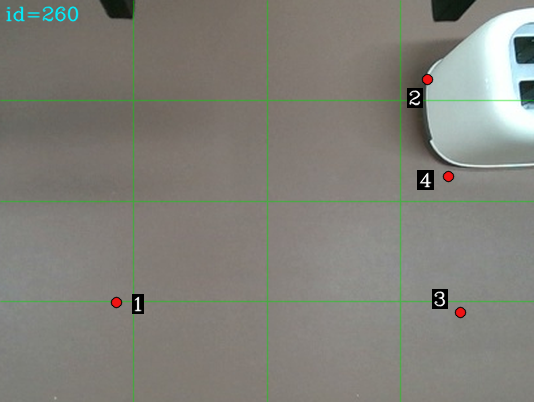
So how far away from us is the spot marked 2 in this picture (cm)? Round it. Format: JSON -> {"value_cm": 60}
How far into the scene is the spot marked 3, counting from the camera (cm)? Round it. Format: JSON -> {"value_cm": 59}
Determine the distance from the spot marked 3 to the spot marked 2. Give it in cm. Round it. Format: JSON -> {"value_cm": 28}
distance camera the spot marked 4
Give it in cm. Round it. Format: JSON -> {"value_cm": 61}
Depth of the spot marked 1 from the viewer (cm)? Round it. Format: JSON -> {"value_cm": 58}
